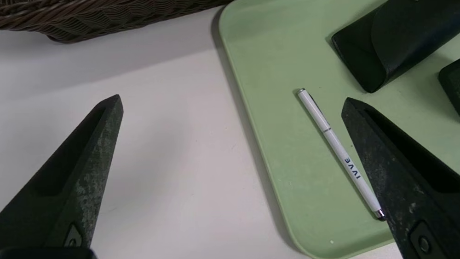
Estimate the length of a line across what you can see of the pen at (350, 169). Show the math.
True size ≈ 13.9 cm
Edges: (300, 89), (383, 220)
Apparent size = √((383 − 300)² + (220 − 89)²) = 155 px
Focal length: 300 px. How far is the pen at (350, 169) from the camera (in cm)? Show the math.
Distance = focal length × true size / apparent size = 300 × 13.9 / 155 = 26.9 cm
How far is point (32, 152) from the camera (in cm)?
28.5
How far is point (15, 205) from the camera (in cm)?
7.0
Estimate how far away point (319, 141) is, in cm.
28.6
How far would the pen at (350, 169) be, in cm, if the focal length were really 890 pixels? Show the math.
Distance = focal length × true size / apparent size = 890 × 13.9 / 155 = 79.8 cm
